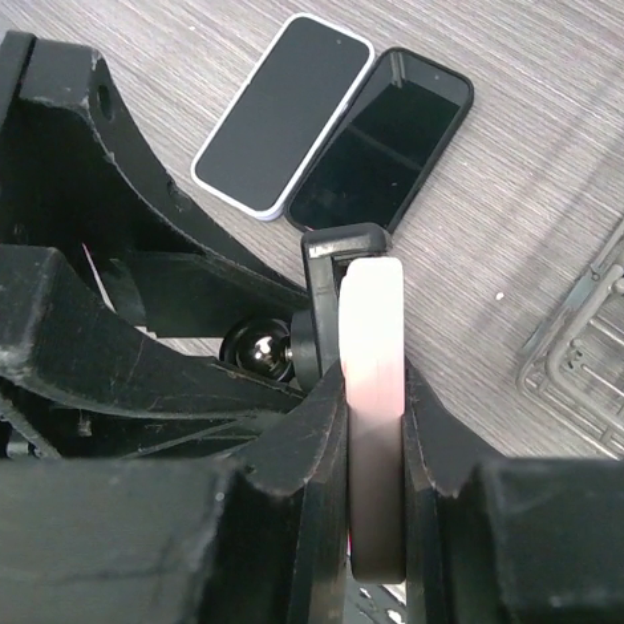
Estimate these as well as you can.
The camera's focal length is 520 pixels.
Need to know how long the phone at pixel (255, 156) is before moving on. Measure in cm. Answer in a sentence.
Taking its longest dimension, the phone at pixel (255, 156) measures about 15 centimetres.
